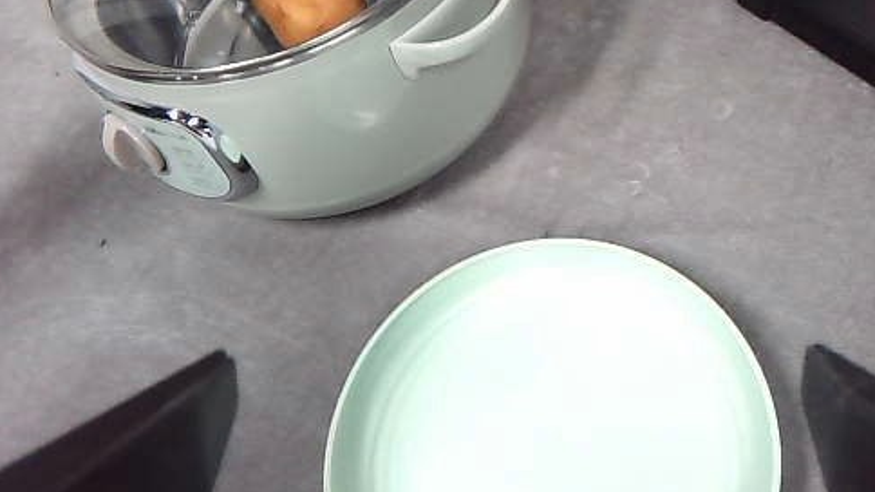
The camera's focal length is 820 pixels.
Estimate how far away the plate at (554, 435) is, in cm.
36.5
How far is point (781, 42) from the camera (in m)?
0.496
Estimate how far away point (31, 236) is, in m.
0.520
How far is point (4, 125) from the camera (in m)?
0.588
